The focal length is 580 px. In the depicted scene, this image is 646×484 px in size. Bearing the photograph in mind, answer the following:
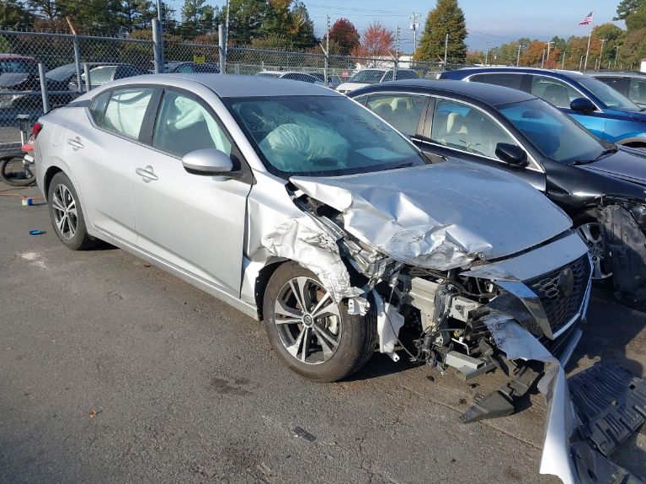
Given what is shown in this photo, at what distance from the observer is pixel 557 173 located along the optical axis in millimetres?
5370

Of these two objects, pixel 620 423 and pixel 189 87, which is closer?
pixel 620 423

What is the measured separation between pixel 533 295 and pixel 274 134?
2.04 m

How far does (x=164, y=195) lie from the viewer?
4.20 metres

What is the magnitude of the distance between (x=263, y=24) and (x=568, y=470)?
69550 mm

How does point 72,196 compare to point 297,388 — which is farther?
point 72,196

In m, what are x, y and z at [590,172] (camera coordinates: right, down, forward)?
(2.45, -0.64, 5.31)

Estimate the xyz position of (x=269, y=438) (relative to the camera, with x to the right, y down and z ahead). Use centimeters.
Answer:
(-28, 103, 304)

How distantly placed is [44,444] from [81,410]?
317mm

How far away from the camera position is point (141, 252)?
182 inches

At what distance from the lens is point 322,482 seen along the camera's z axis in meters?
2.73

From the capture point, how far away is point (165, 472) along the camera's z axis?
275cm

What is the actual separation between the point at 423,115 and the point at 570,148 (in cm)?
153

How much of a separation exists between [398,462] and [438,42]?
2582 inches

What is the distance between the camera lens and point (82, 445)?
2.91 m

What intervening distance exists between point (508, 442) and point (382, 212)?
1406 mm

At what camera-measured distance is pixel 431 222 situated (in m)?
3.23

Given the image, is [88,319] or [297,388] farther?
[88,319]

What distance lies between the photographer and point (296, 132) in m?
4.14

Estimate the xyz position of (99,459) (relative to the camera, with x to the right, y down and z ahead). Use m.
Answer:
(-1.08, 1.06, 2.81)

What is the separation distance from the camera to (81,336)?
4037 millimetres

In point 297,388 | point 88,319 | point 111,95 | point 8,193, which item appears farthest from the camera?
point 8,193

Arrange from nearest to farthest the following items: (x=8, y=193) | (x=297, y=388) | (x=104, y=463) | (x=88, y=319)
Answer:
(x=104, y=463) < (x=297, y=388) < (x=88, y=319) < (x=8, y=193)
